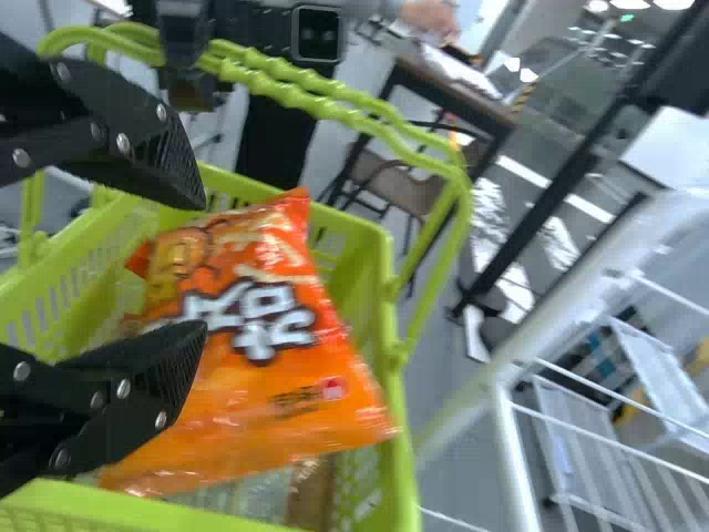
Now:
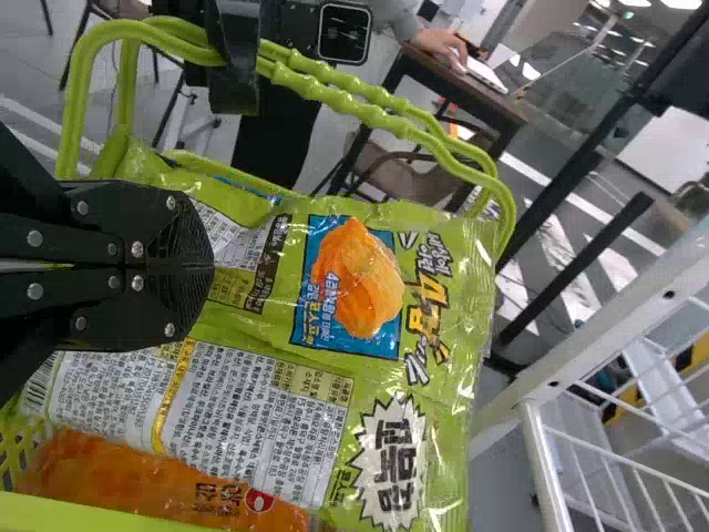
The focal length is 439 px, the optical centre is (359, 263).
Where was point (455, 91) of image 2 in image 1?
[448, 98]
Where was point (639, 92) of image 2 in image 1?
[634, 93]
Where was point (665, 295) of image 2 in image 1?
[613, 275]
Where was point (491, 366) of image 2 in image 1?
hidden
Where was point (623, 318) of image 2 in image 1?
[577, 298]
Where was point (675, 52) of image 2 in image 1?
[666, 52]
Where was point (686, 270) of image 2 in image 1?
[629, 251]
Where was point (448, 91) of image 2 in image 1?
[440, 98]
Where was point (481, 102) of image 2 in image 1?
[473, 107]
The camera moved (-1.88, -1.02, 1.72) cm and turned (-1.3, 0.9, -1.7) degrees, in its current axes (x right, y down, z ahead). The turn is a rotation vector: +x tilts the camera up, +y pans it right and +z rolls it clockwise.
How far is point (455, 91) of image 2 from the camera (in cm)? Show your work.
In image 1: (448, 98)
Lens distortion: small
With the camera's turn undone = (448, 98) rotated by (1.3, -0.9, 1.7) degrees = (447, 90)
Shift in x = 447 - 455 = -8 px, too small to triangulate
Depth ≈ 100.8 cm
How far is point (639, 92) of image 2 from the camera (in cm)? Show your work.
In image 1: (634, 93)
Lens distortion: small
With the camera's turn undone = (634, 93) rotated by (1.3, -0.9, 1.7) degrees = (632, 91)
Shift in x = 632 - 639 = -7 px, too small to triangulate
Depth ≈ 142.8 cm
